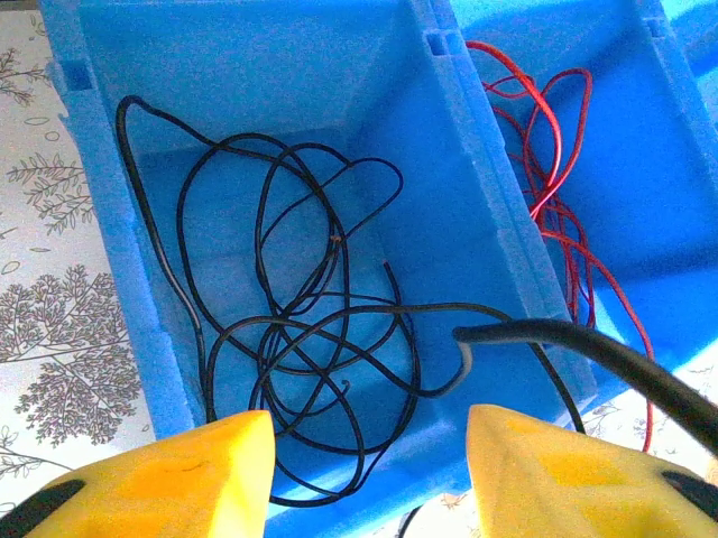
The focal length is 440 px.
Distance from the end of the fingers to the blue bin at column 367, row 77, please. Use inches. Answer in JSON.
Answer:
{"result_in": 7.8}
